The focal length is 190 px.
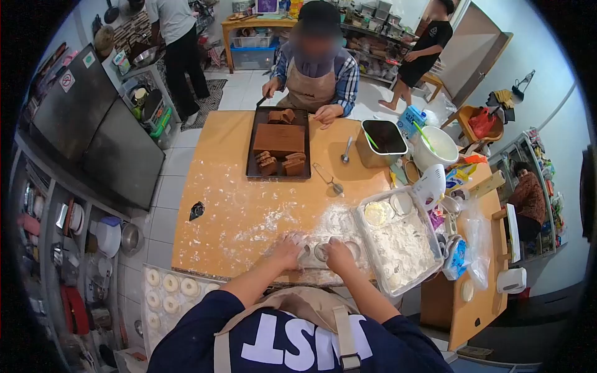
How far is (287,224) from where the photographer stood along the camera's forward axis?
2.109 feet

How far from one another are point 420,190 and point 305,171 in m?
0.462

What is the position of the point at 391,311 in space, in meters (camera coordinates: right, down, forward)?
(0.213, 0.283, 0.360)

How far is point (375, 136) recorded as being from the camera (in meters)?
0.767

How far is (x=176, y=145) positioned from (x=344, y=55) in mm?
1585

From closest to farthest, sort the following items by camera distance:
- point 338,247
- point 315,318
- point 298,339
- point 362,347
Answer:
1. point 362,347
2. point 298,339
3. point 315,318
4. point 338,247

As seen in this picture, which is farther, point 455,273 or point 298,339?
point 455,273

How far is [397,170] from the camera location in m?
0.761

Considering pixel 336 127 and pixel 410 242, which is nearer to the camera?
pixel 410 242

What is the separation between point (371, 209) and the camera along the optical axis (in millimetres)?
663

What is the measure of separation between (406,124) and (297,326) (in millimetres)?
869

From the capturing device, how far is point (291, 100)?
95.4 centimetres

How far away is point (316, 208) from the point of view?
2.218 ft

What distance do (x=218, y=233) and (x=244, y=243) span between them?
9.9 cm

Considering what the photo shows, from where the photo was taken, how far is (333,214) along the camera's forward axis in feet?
2.212

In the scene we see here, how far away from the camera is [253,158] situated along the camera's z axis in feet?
2.264

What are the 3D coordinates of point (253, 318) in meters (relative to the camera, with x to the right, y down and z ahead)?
(-0.070, 0.177, 0.224)

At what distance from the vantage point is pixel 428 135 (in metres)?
0.763

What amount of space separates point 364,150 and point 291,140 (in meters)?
0.322

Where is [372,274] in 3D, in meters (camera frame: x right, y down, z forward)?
(0.244, 0.286, 0.601)

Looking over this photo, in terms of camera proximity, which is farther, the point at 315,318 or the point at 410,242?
the point at 410,242

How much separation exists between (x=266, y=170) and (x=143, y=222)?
52.50 inches

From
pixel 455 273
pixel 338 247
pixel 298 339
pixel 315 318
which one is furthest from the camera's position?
pixel 455 273
